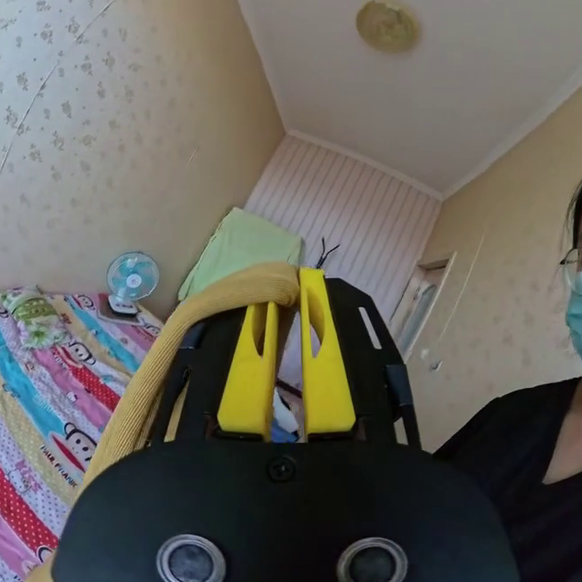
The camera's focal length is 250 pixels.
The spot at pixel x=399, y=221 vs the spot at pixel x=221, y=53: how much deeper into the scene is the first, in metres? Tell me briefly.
I'd say 1.00 metres.

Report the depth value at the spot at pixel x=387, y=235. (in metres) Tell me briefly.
2.42 metres or so.

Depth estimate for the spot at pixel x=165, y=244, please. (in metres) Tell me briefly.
Approximately 1.69 metres.

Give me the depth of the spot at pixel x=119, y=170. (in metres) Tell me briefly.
The camera is 1.17 metres from the spot at pixel x=119, y=170.

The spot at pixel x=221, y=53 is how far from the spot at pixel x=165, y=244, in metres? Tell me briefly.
Best guess: 1.61 metres.

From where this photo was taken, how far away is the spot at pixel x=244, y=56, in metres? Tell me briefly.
I'd say 1.59 metres.

